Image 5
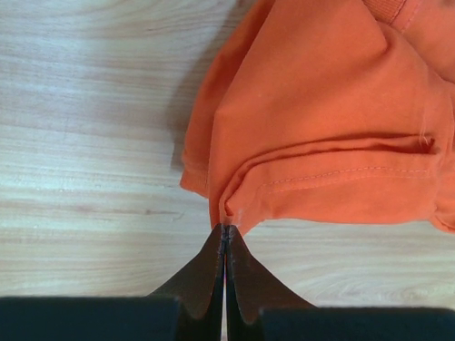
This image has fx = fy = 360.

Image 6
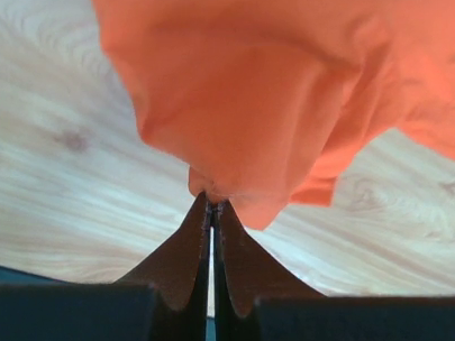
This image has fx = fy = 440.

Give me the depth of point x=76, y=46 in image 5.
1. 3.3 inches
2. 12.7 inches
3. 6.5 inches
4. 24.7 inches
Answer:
3.
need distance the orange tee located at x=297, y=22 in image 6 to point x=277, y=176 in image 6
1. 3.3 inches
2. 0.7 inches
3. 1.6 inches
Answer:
1.
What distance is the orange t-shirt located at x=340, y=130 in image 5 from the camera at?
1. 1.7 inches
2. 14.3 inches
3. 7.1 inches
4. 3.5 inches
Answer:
3.
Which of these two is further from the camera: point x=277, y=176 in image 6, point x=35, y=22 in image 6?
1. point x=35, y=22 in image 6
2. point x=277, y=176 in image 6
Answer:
2.
